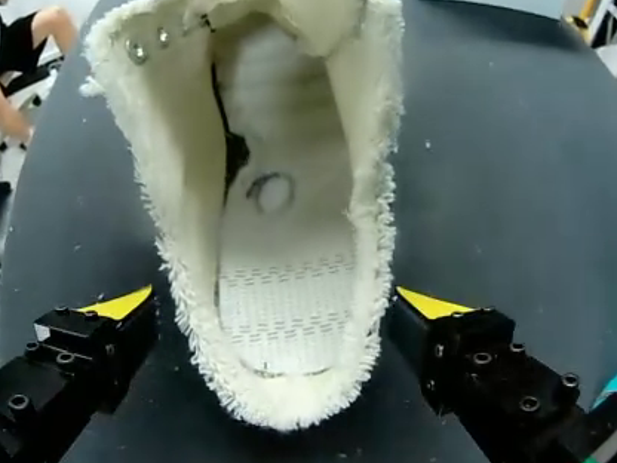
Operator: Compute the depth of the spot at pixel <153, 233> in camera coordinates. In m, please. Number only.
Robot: 0.150
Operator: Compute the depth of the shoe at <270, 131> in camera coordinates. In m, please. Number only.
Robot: 0.164
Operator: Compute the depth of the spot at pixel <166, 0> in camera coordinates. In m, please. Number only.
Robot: 0.088
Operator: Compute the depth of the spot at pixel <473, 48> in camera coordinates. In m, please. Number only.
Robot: 0.217
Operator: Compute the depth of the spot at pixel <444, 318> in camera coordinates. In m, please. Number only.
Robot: 0.085
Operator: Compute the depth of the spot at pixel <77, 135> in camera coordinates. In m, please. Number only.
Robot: 0.173
